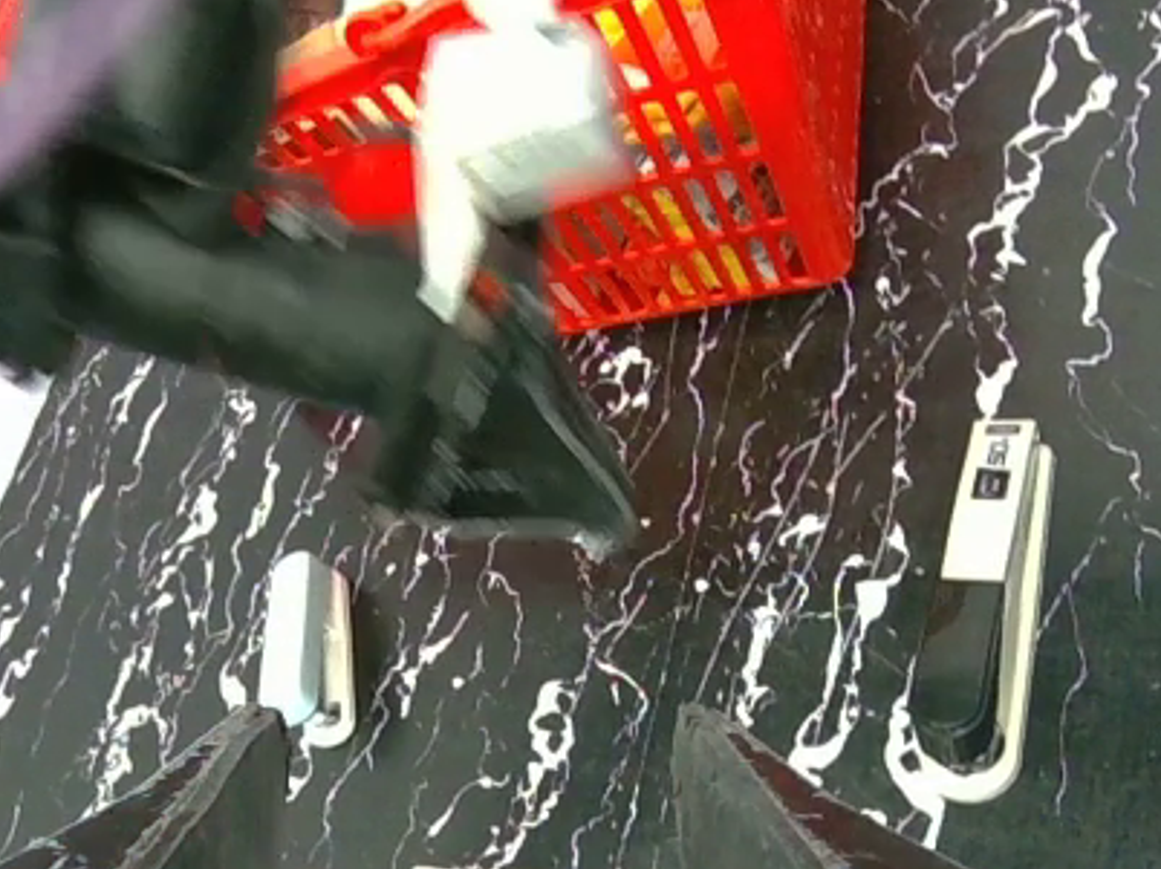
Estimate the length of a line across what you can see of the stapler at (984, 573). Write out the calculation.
Actual size ≈ 15.2 cm
Endpoints: (957, 802), (1003, 423)
Size in the image = √((1003 − 957)² + (802 − 423)²) = 382 px
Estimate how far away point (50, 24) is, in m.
0.278
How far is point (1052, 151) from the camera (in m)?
0.530
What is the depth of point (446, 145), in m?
0.294
